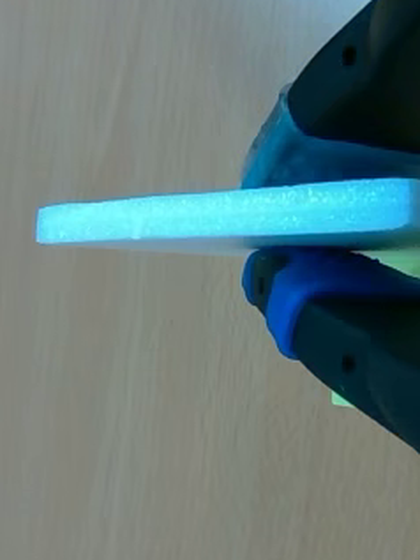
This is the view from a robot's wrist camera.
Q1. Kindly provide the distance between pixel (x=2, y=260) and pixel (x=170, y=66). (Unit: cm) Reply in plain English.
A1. Roughly 9.8 cm in a straight line.

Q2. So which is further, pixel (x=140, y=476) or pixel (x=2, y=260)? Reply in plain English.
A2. Pixel (x=2, y=260) is deeper.

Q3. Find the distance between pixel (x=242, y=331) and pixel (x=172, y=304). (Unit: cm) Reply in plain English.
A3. Estimated: 2.7 cm.

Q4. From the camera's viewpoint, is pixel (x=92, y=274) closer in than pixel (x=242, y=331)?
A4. No

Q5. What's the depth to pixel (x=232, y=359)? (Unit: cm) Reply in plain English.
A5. Somewhere near 20.0 cm.

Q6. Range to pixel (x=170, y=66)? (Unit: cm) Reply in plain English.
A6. It's about 21.7 cm away.

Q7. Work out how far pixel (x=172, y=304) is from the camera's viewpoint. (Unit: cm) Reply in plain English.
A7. The camera is 21.4 cm from pixel (x=172, y=304).

